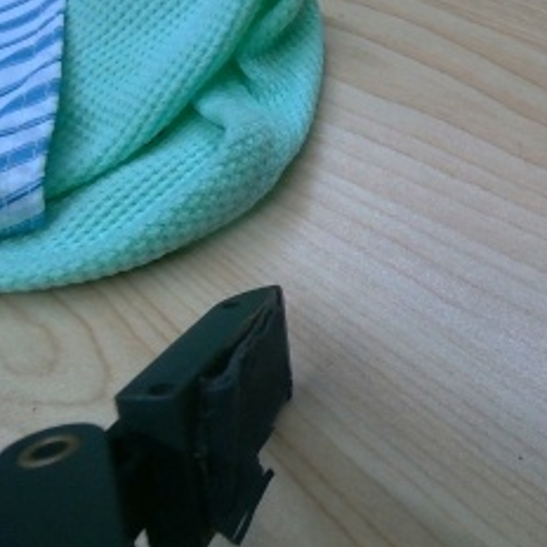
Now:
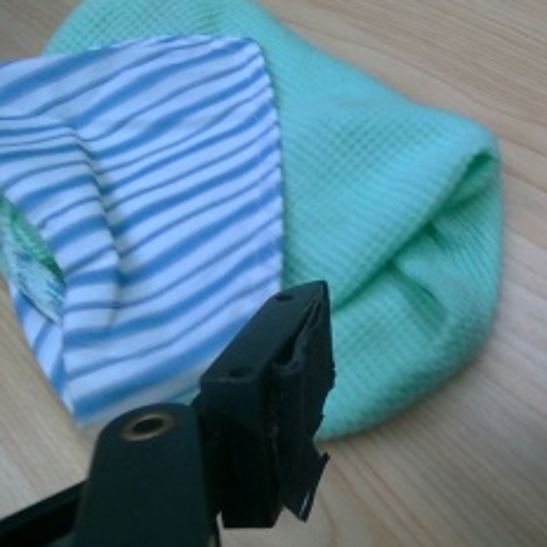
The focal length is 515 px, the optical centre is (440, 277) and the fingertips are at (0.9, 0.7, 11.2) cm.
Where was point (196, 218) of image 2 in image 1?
out of view
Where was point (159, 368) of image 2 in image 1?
out of view
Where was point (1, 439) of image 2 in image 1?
out of view
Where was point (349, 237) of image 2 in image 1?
[142, 80]
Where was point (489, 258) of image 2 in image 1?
[298, 95]
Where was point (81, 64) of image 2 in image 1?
out of view
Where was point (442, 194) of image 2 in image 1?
[235, 21]
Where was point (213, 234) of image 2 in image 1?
out of view
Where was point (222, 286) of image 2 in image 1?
out of view
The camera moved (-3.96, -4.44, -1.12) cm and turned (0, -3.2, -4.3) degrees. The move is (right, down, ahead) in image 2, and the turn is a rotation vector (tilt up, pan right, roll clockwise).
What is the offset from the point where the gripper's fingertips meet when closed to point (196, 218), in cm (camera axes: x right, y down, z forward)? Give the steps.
Same point in image 1: out of view, so can't triangulate
Depth ≈ 14.4 cm
Right of the camera = (x − centre x) × depth ÷ focal length = (196 − 440) × 14.4 ÷ 515 = -6.8 cm
Down from the camera = (y − centre y) × depth ÷ focal length = (218 − 277) × 14.4 ÷ 515 = -1.6 cm
From the fingertips = (right, down, depth) − fingertips = (-6.8, -1.6, 14.4) − (0.9, 0.7, 11.2) = (-7.7, -2.3, 3.2) cm
Between the fingers? no
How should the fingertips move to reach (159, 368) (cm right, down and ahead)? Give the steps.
Same point in image 1: out of view, so can't triangulate
Depth ≈ 12.6 cm
Right of the camera = (x − centre x) × depth ÷ focal length = (159 − 440) × 12.6 ÷ 515 = -6.9 cm
Down from the camera = (y − centre y) × depth ÷ focal length = (368 − 277) × 12.6 ÷ 515 = 2.2 cm
From the fingertips = (right, down, depth) − fingertips = (-6.9, 2.2, 12.6) − (0.9, 0.7, 11.2) = (-7.8, 1.5, 1.4) cm
Between the fingers? no
